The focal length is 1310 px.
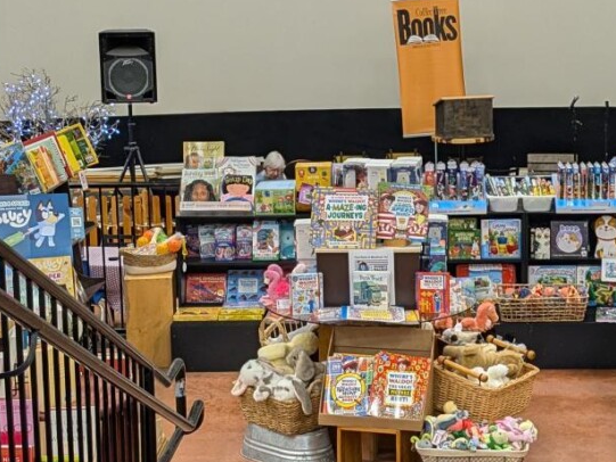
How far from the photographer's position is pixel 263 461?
21.7 ft

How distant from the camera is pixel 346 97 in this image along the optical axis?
442 inches

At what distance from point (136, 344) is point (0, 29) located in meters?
4.25

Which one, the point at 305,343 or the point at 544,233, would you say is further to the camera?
the point at 544,233

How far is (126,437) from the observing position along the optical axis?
4.04 m

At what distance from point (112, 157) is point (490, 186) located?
12.6ft

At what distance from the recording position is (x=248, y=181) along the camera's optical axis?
8.28 meters

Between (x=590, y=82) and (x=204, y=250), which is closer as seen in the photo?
(x=204, y=250)

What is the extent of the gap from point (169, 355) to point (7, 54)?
427 centimetres

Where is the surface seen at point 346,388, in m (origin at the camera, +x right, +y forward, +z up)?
(0.18, 6.17, -0.74)

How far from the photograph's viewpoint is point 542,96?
1094 cm

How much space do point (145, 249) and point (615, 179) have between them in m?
3.04

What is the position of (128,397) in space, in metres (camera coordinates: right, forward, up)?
(-0.52, 3.88, -0.49)

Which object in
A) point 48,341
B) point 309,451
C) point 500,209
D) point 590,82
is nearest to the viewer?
point 48,341

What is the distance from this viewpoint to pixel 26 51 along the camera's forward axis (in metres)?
11.3

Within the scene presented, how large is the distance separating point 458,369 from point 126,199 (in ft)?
13.6

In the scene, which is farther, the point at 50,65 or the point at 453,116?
the point at 50,65

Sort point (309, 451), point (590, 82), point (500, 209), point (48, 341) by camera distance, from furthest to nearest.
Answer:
point (590, 82) > point (500, 209) > point (309, 451) > point (48, 341)

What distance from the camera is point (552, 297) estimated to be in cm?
794

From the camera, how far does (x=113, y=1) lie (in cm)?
1123

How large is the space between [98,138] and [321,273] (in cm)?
424

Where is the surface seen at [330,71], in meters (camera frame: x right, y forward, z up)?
(0.19, 11.21, 1.37)

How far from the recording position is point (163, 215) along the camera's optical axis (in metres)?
10.00
